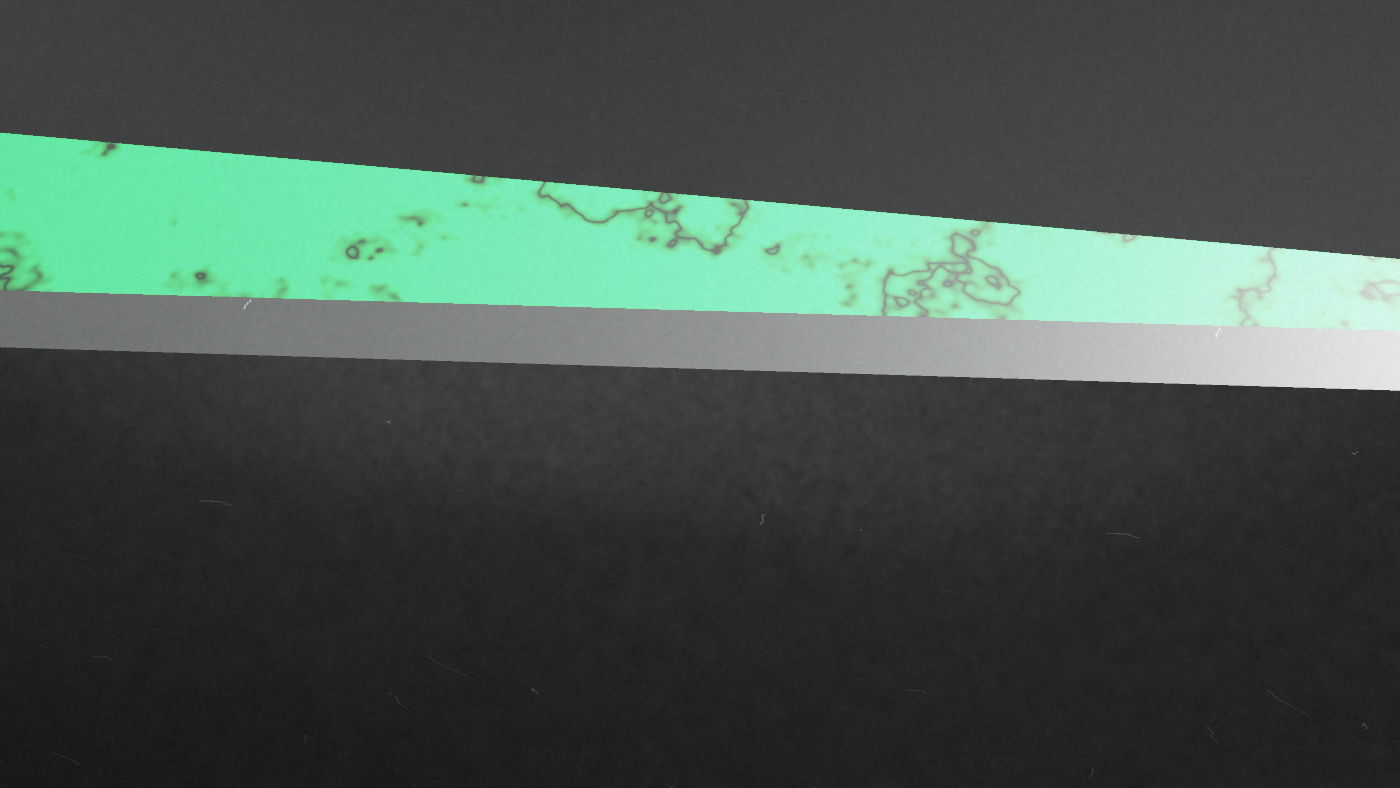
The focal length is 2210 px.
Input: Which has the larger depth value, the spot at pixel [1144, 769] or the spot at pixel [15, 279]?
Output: the spot at pixel [15, 279]
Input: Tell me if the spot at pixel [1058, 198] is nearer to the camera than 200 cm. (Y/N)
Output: Y
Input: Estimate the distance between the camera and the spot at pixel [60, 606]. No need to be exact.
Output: ~25 cm
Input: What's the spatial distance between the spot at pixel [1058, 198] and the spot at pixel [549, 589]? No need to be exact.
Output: ~129 cm
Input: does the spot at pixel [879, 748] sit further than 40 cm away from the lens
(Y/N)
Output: N
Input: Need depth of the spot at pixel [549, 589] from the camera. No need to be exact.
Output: ~24 cm
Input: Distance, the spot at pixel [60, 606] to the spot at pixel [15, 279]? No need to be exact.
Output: ~15 cm
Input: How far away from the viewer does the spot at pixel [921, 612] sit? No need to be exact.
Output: ~24 cm
